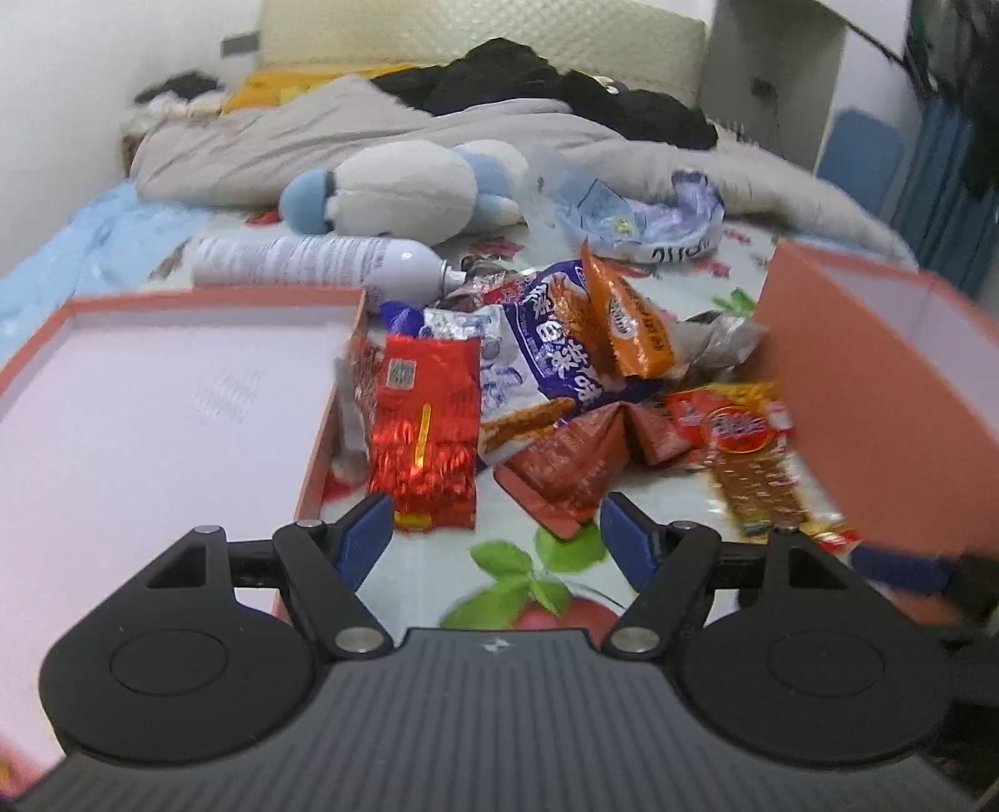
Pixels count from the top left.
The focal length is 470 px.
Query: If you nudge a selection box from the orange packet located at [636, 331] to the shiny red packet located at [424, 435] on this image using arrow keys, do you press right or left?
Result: left
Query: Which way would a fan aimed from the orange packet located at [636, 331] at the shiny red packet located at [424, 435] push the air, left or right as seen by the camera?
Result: left
